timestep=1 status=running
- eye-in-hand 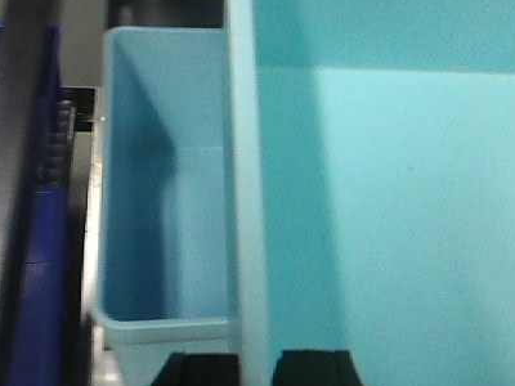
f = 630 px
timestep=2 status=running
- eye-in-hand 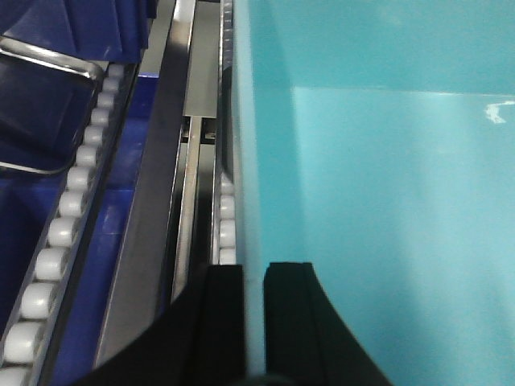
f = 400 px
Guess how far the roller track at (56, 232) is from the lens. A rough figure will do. roughly 16 inches
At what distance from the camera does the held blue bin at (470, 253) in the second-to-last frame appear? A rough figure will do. roughly 8 inches
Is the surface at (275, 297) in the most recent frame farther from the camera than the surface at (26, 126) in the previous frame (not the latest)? no
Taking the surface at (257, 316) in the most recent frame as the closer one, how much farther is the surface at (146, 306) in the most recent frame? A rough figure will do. roughly 9 inches
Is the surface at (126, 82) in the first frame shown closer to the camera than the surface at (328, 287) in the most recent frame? no
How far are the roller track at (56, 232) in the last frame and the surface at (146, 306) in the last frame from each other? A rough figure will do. roughly 6 inches
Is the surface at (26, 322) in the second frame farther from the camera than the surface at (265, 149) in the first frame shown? yes
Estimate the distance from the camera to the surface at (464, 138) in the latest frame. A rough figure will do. roughly 9 inches
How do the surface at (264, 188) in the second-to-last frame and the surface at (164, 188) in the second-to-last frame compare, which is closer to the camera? the surface at (264, 188) in the second-to-last frame
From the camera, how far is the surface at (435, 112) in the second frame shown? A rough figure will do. roughly 9 inches
